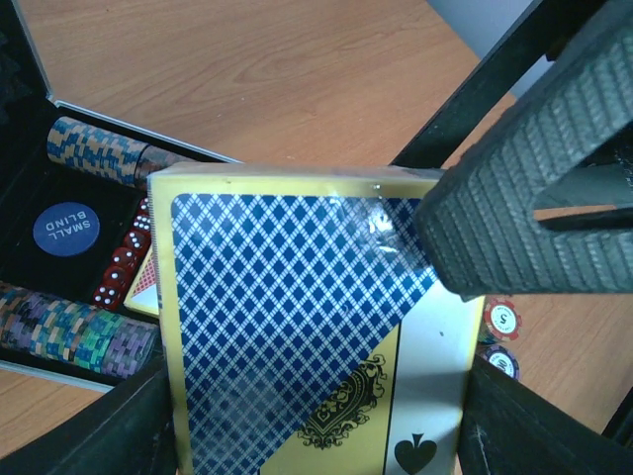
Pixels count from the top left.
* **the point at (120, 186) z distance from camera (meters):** 0.32
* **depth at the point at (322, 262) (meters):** 0.07
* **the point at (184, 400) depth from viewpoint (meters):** 0.08
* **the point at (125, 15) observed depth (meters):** 0.42
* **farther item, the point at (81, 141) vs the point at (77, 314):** point at (81, 141)
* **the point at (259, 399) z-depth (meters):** 0.08
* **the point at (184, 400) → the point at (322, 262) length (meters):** 0.04
